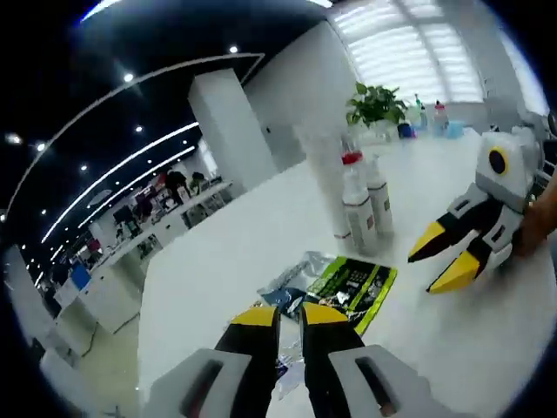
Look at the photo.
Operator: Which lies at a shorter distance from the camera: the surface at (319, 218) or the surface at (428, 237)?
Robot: surface at (428, 237)
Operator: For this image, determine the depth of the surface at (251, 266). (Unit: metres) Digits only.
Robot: 0.322
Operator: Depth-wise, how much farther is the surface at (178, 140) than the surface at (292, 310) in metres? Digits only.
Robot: 3.793
